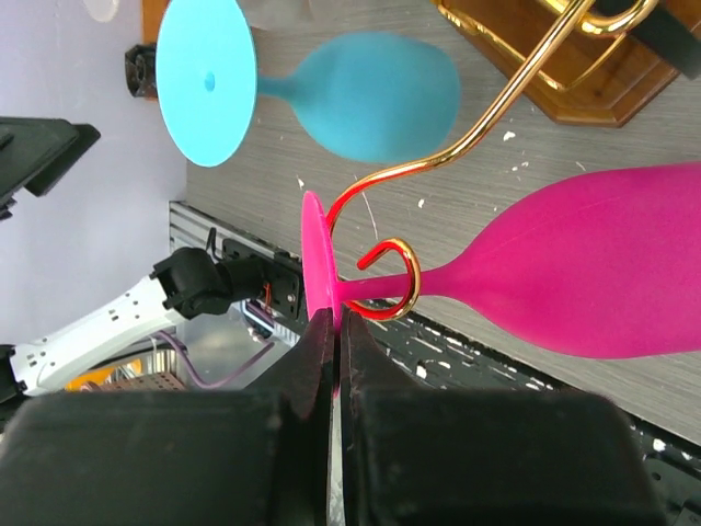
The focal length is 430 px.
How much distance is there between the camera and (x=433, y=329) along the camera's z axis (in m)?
0.45

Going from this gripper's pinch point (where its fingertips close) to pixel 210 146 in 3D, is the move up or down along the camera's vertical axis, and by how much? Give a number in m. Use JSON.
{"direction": "up", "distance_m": 0.074}

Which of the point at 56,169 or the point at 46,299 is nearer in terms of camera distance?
the point at 56,169

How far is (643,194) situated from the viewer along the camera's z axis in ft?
0.49

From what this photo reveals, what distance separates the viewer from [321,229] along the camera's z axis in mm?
145

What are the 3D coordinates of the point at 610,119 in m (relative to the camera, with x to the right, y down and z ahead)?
(0.189, -0.105, 0.302)

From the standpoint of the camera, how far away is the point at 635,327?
14.8 cm

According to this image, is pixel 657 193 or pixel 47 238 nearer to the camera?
pixel 657 193

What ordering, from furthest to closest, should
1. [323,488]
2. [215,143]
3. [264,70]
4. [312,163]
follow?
[264,70] > [312,163] > [215,143] > [323,488]

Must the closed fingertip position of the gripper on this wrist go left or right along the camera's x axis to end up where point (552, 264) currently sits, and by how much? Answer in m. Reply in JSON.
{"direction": "right", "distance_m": 0.076}

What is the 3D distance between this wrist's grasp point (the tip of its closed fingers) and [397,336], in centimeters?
35.0

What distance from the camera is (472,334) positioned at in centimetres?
42.0

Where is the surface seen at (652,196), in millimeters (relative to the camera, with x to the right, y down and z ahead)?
(107, -25, 148)

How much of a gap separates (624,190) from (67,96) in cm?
78.4

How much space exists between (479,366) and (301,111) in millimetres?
290

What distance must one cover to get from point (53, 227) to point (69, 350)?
307 mm

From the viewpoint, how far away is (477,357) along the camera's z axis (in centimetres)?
42.0

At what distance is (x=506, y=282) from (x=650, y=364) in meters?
0.24

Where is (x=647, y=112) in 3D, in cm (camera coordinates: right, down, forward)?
(21.0, -10.8, 29.5)

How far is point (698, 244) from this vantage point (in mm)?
140

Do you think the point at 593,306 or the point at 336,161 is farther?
the point at 336,161

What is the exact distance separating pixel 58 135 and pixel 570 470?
1.106 ft

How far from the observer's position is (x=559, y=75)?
32.2 cm

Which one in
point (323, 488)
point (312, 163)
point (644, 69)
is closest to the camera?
point (323, 488)

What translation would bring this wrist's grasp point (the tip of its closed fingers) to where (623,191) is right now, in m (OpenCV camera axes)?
(0.101, -0.045, 0.002)

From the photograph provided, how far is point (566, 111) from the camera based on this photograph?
321mm

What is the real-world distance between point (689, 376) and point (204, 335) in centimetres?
74.3
